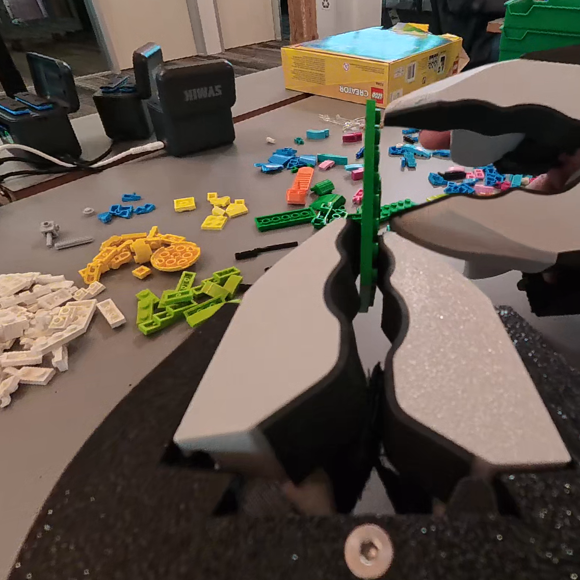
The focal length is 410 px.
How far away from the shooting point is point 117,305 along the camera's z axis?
278mm

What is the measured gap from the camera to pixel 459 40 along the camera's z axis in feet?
2.096

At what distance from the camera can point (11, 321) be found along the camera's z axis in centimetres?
25.5

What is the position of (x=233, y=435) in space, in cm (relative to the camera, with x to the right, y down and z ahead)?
(-0.8, 2.3, 7.0)

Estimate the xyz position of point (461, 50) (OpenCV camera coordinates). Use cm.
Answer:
(31.1, -43.3, 66.8)

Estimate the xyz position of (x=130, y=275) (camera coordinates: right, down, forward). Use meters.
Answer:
(-0.101, -0.012, 0.301)

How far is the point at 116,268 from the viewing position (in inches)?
12.14

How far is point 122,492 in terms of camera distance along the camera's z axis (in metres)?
0.066

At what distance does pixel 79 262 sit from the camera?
31.9 centimetres

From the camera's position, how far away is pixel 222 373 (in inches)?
3.20

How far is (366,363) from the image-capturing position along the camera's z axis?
219mm

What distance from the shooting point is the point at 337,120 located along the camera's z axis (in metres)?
0.519
